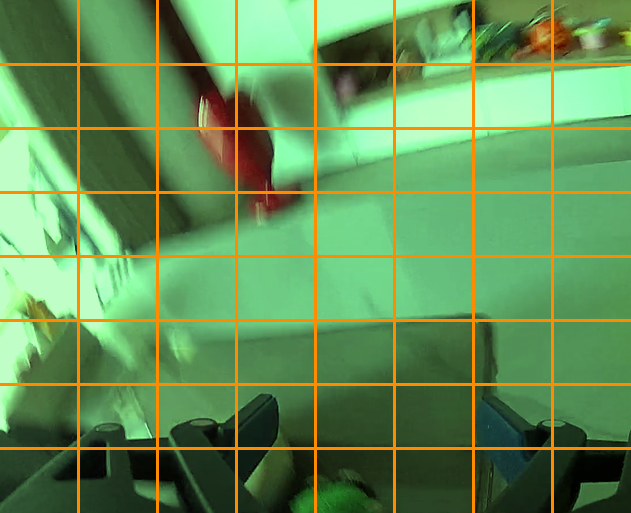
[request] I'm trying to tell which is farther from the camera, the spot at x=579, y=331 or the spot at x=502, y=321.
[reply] spot at x=502, y=321
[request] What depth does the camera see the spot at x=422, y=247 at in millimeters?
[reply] 613
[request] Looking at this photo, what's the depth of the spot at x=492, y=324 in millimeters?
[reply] 447
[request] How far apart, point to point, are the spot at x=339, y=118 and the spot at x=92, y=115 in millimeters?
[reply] 1256
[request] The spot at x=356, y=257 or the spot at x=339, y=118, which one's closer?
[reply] spot at x=356, y=257
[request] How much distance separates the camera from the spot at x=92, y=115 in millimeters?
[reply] 1889
